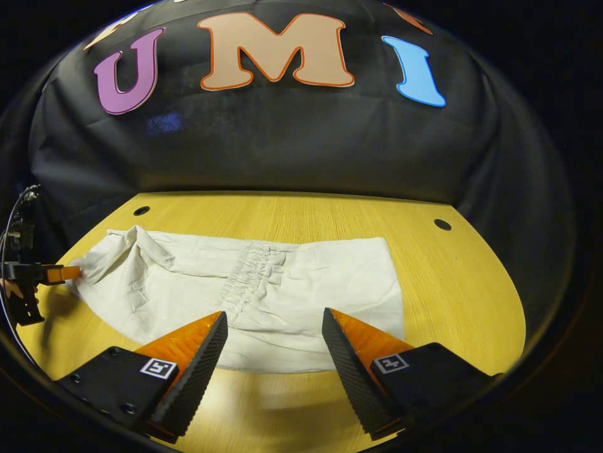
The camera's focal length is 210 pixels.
Which is nearer to the camera, would you say: the gathered waist at pixel (251,277) or the wall at pixel (270,144)?
gathered waist

Tell me the distance from the viewpoint to the point at (169,303). Use mm. Just the number.
222

is the point at (404,172) more distant from the lens than the point at (242,102)
Answer yes or no.
Yes

From this vantage point, how far off is the point at (370,142)? Use mm. Just the number.
460

How far do you reckon the wall at pixel (270,144) is from the gathered waist at pixel (251,277)? Use mm. Just the number.
379

